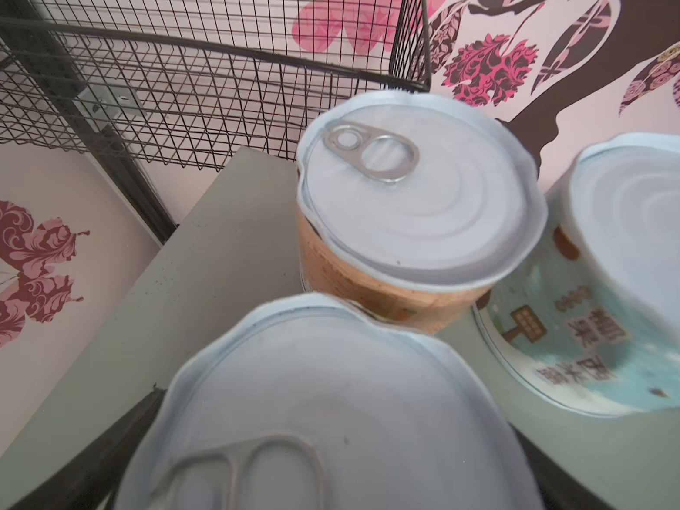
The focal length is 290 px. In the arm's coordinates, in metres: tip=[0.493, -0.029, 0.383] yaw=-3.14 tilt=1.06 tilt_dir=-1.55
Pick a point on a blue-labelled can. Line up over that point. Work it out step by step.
Blue-labelled can: pixel (589, 341)
Where the gripper would land: (304, 409)
Gap right in the picture ≈ 0.083 m
Gap up in the picture ≈ 0.013 m
Picture right, in the arm's axes = (cos(yaw), sin(yaw)) = (cos(-3.14), sin(-3.14)) = (-1.000, -0.002)
Picture up, in the arm's axes = (-sin(yaw), cos(yaw)) = (0.002, -1.000)
Move = gap right × picture right + gap up × picture up = 0.083 × (-1.000, -0.002) + 0.013 × (0.002, -1.000) = (-0.083, -0.013) m
Goal = tip + move = (0.493, -0.029) + (-0.083, -0.013) = (0.410, -0.042) m
Length of the move = √((-0.083)² + (-0.013)²) = 0.084 m
Lined up before moving (within 0.02 m)? 0.084 ≥ 0.02, so no
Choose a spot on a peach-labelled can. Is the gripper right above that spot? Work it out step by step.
Peach-labelled can: pixel (417, 217)
Where the gripper would land: (304, 409)
Gap right in the picture ≈ 0.034 m
Gap up in the picture ≈ 0.041 m
Picture right, in the arm's axes = (cos(yaw), sin(yaw)) = (cos(-3.14), sin(-3.14)) = (-1.000, -0.002)
Picture up, in the arm's axes = (-sin(yaw), cos(yaw)) = (0.002, -1.000)
Move = gap right × picture right + gap up × picture up = 0.034 × (-1.000, -0.002) + 0.041 × (0.002, -1.000) = (-0.034, -0.041) m
Goal = tip + move = (0.493, -0.029) + (-0.034, -0.041) = (0.459, -0.070) m
Length of the move = √((-0.034)² + (-0.041)²) = 0.053 m
Lined up (within 0.02 m)? 0.053 ≥ 0.02, so no
